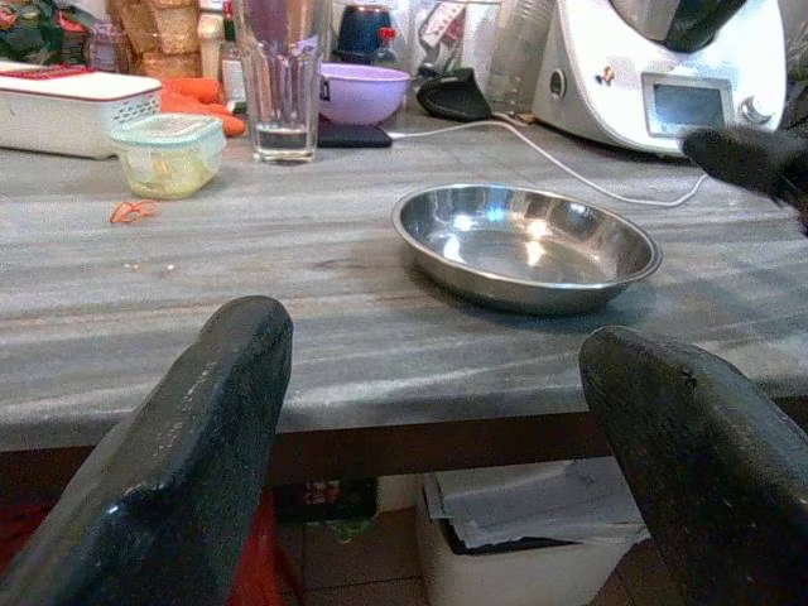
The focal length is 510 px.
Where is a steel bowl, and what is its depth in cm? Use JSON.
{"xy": [514, 249], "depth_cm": 34.1}
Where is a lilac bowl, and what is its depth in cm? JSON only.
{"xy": [357, 94], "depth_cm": 62.3}
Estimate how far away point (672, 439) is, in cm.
7.5
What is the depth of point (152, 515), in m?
0.06
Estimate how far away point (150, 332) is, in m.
0.24
